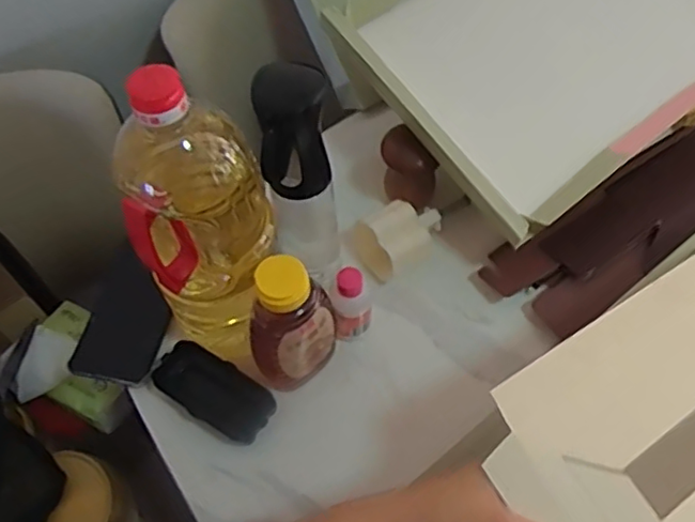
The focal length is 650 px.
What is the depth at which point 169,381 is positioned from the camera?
1.951 feet

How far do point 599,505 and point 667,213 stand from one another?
34.5cm

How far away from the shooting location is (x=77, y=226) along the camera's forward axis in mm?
833

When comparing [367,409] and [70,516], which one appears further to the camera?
[70,516]

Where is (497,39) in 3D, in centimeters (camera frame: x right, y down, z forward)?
(17.0, -25.1, 74.0)

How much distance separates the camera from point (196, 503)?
553 mm

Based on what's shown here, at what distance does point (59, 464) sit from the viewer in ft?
2.243

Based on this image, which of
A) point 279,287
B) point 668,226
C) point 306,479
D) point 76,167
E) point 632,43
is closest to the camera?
point 279,287

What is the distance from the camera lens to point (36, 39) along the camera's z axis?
2.407 ft

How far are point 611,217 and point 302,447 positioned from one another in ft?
1.212

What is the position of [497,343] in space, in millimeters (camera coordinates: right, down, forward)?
(142, 78, 619)

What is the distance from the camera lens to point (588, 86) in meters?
0.744

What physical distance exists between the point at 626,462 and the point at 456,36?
499 mm

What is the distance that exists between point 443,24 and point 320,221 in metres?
0.283

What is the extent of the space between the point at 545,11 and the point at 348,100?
24.9 cm

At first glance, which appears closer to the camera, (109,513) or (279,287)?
(279,287)

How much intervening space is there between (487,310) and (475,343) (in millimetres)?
34

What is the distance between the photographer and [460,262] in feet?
2.157

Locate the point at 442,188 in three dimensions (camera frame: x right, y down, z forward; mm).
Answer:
(99, -76, 684)

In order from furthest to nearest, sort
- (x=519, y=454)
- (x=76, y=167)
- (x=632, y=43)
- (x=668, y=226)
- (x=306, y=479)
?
(x=76, y=167)
(x=632, y=43)
(x=668, y=226)
(x=306, y=479)
(x=519, y=454)

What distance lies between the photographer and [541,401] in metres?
0.412

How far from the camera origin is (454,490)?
38.7 cm
